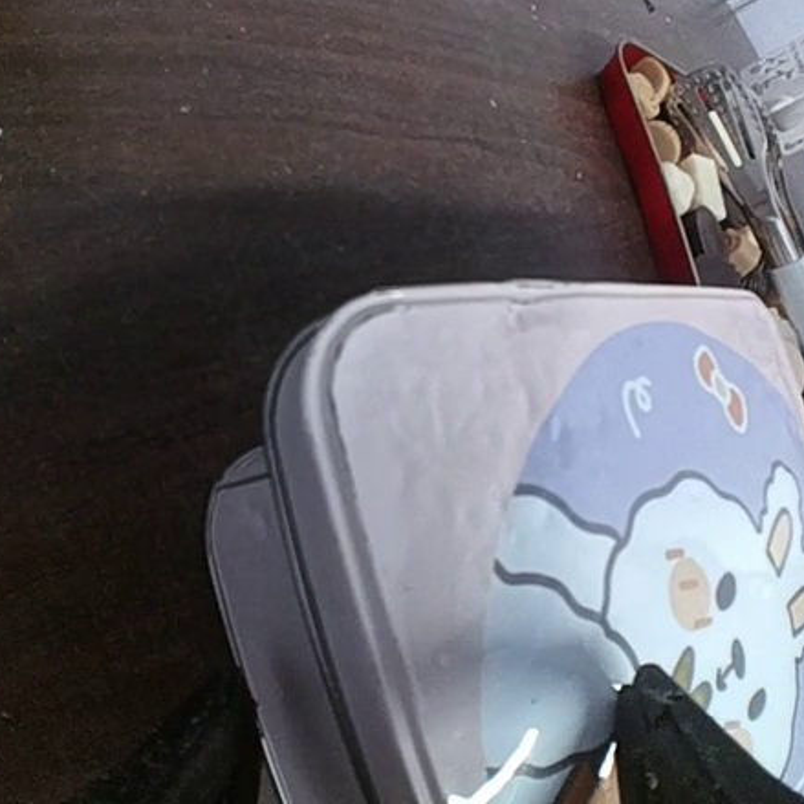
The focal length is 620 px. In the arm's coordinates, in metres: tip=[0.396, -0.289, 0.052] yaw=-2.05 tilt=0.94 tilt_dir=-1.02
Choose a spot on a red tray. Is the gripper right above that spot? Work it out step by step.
Red tray: pixel (663, 228)
Spot straight below the gripper: (436, 702)
Offset right in the image ≈ 0.146 m
Offset up in the image ≈ 0.168 m
Image right, in the arm's axes = (cos(yaw), sin(yaw)) = (cos(-2.05), sin(-2.05)) = (-0.461, -0.887)
Image up, in the arm's axes = (-sin(yaw), cos(yaw)) = (0.887, -0.461)
Move = offset right × image right + offset up × image up = 0.146 × (-0.461, -0.887) + 0.168 × (0.887, -0.461) = (0.082, -0.207) m
Target = tip + move = (0.396, -0.289) + (0.082, -0.207) = (0.478, -0.496) m
Length of the move = √(0.082² + (-0.207)²) = 0.223 m
Lined up (within 0.02 m)? 0.223 ≥ 0.02, so no
